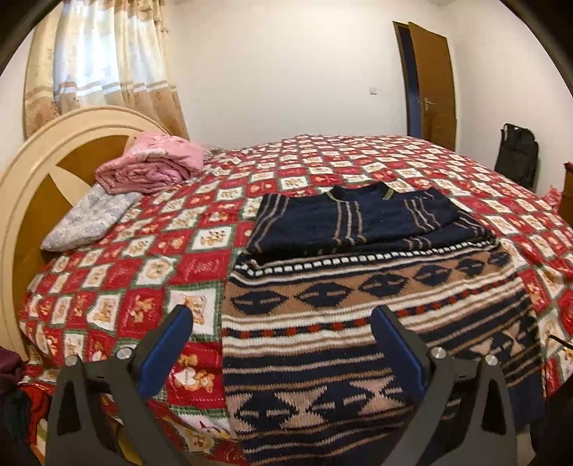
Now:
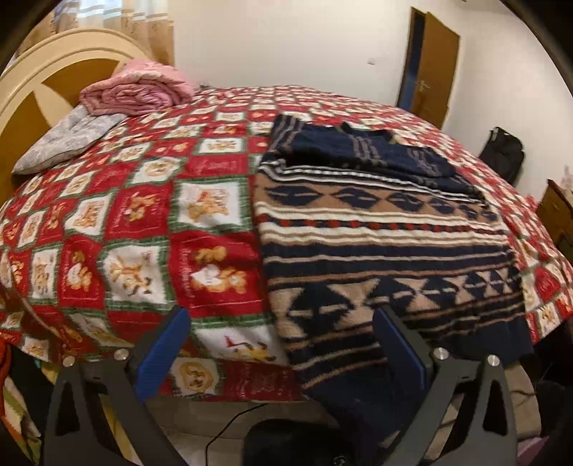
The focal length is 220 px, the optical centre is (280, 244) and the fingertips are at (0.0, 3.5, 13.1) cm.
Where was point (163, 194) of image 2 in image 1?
[158, 299]
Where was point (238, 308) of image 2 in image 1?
[206, 404]
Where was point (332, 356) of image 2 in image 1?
[279, 446]
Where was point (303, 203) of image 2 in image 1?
[265, 311]
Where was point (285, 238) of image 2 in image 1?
[242, 350]
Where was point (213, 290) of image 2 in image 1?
[188, 389]
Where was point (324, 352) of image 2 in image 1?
[271, 442]
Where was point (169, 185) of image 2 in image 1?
[162, 290]
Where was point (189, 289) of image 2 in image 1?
[173, 385]
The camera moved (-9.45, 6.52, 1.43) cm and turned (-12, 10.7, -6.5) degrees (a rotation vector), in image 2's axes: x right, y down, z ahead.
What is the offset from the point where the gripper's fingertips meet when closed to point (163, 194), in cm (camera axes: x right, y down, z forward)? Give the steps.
Match in image 1: (158, 299)
Lens distortion: too large to triangulate
Depth by eye ≈ 24.3 cm
Right of the camera ≈ -14.7 cm
Down from the camera ≈ -6.4 cm
Offset = (right, down, depth) - fingertips = (-14.7, -6.4, 24.3) - (0.0, 3.5, 13.1) = (-14.7, -9.9, 11.2) cm
Would closing now pinch that exact spot? no
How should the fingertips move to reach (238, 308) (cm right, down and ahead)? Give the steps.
Match in image 1: (206, 404)
Lens distortion: too large to triangulate
Depth by eye ≈ 17.5 cm
Right of the camera ≈ -3.5 cm
Down from the camera ≈ 5.3 cm
Offset = (right, down, depth) - fingertips = (-3.5, 5.3, 17.5) - (0.0, 3.5, 13.1) = (-3.5, 1.8, 4.4) cm
Would closing now pinch that exact spot? no
